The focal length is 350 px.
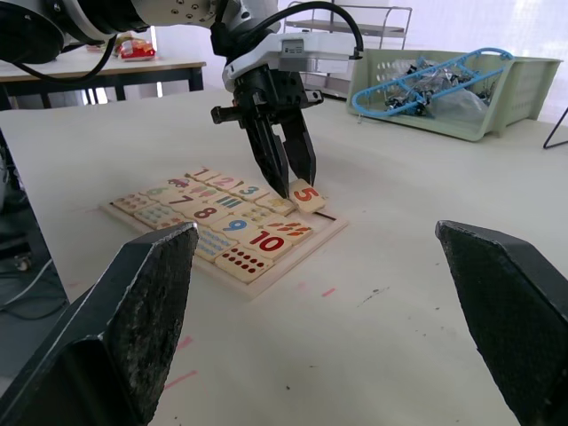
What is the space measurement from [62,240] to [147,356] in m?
0.27

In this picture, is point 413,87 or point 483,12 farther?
point 483,12

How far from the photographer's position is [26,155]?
0.46 meters

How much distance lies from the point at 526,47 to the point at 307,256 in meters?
0.71

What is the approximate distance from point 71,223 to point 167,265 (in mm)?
281

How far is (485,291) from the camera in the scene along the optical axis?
79 millimetres

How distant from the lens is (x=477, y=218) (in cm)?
31.0

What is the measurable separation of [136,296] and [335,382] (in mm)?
139

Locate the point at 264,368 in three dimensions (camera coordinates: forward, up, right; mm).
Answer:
(179, -83, -10)

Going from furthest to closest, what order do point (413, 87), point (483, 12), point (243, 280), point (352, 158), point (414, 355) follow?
point (483, 12), point (413, 87), point (352, 158), point (243, 280), point (414, 355)

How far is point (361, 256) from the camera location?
26.6cm

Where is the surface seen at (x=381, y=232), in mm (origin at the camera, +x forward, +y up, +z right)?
(294, -18, 83)

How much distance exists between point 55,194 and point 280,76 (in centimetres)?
26.4

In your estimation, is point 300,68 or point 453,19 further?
point 453,19

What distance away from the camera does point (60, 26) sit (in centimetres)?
29.2

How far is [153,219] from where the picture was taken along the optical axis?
30.2 centimetres

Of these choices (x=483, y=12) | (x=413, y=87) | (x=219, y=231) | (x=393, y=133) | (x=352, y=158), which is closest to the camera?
(x=219, y=231)

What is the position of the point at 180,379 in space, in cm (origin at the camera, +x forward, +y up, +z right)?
(17.4, -8.6, -5.2)

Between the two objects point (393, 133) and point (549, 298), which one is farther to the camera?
point (393, 133)

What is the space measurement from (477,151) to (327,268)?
0.34 metres

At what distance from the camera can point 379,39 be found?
783 millimetres

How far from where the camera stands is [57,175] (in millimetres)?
401

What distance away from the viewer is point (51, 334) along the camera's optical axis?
57 millimetres
